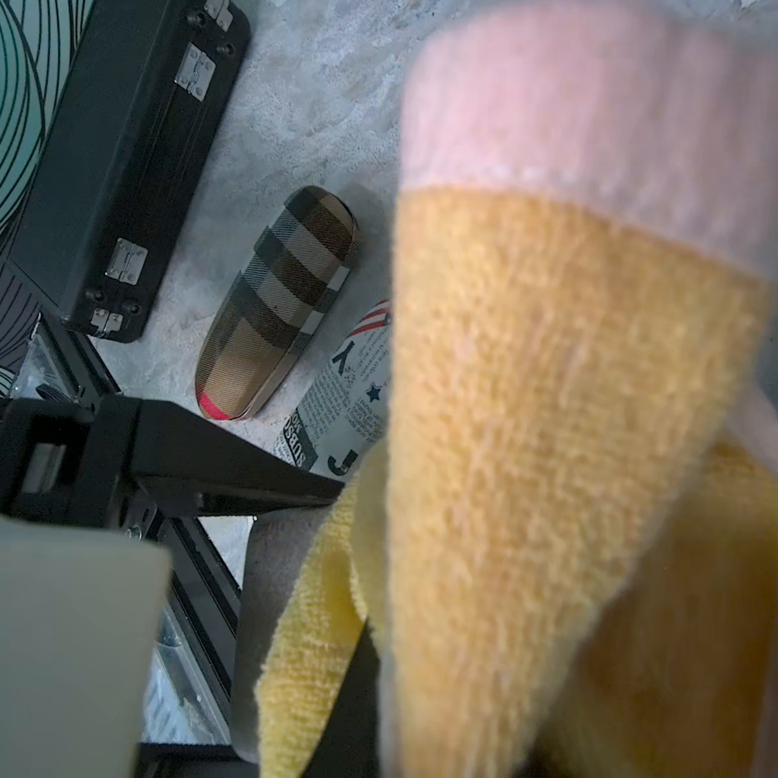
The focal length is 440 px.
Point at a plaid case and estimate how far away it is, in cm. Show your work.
Pixel: (286, 287)
Edges: (233, 285), (314, 330)
Size in pixels = √((314 − 233)² + (330 − 285)²) = 93 px
Real size ≈ 5.9 cm
Distance from the camera = focal length × real size ÷ size in pixels = 440 × 5.9 ÷ 93 = 27.9 cm
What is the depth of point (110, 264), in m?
0.375
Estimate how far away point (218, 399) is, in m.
0.286
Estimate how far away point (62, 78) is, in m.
0.493
